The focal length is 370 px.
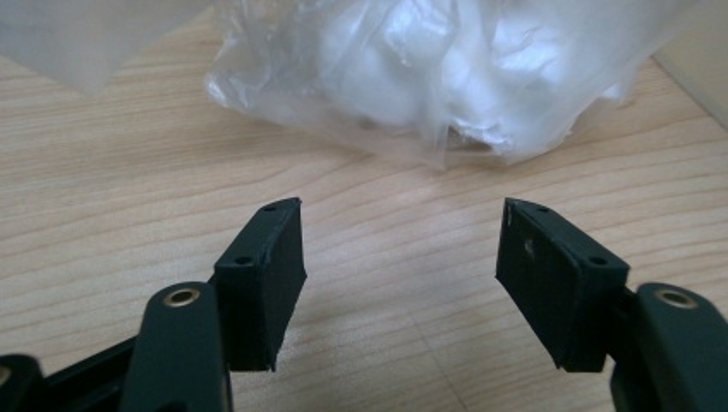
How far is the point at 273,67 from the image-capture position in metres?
0.137

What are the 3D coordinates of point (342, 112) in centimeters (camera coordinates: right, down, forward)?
(-0.8, -3.5, 13.7)

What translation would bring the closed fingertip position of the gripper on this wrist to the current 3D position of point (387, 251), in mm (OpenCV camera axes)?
(-2, 8, 16)

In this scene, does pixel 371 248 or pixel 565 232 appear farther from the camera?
pixel 371 248

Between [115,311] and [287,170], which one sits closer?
[115,311]

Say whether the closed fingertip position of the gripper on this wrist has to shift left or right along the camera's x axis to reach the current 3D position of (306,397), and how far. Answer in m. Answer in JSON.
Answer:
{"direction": "left", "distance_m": 0.026}

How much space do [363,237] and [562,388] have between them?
75 mm

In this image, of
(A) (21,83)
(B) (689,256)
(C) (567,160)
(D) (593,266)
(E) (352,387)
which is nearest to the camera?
(D) (593,266)

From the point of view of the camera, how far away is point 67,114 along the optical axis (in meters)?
0.166

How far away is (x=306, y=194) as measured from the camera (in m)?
0.142

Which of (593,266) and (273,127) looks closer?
(593,266)

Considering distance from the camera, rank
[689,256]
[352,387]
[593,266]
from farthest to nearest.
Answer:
[689,256], [352,387], [593,266]

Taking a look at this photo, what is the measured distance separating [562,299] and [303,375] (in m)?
0.074

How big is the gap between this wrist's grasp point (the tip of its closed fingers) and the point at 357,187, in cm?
3.6

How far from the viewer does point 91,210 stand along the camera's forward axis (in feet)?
0.455

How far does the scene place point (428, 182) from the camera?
0.146 meters

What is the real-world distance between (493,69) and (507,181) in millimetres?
44

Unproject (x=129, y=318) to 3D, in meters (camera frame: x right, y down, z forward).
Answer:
(-0.074, 0.035, 0.117)

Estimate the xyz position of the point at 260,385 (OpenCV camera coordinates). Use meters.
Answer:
(-0.030, 0.052, 0.107)

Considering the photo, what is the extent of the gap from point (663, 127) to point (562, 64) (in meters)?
0.078

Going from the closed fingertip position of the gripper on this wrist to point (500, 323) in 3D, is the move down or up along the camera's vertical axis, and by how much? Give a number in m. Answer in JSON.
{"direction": "down", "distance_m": 0.029}

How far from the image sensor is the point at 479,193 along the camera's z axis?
0.143 metres

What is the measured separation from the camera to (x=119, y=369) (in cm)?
6.3

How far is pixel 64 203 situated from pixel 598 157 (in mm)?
211

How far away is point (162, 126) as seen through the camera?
6.36 inches

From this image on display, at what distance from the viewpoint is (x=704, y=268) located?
0.126m

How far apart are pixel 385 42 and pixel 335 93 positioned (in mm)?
24
